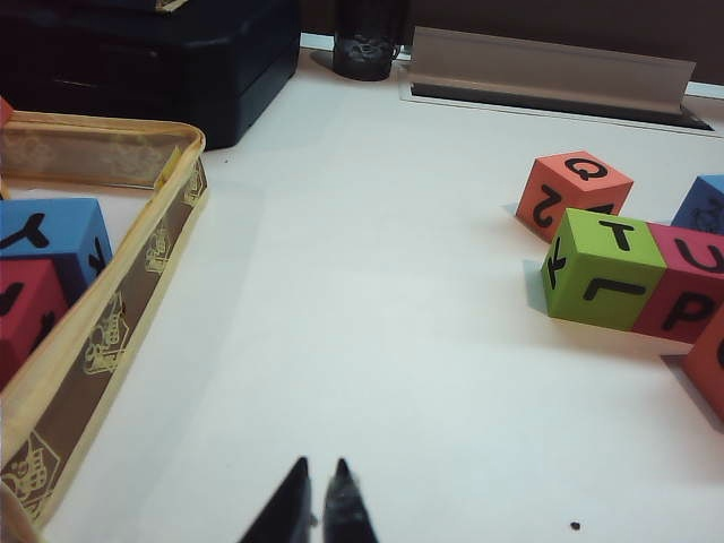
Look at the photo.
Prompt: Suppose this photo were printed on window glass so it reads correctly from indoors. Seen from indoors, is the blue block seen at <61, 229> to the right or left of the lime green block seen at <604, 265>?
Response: Left.

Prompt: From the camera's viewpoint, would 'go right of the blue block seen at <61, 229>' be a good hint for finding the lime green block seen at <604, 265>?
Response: Yes.

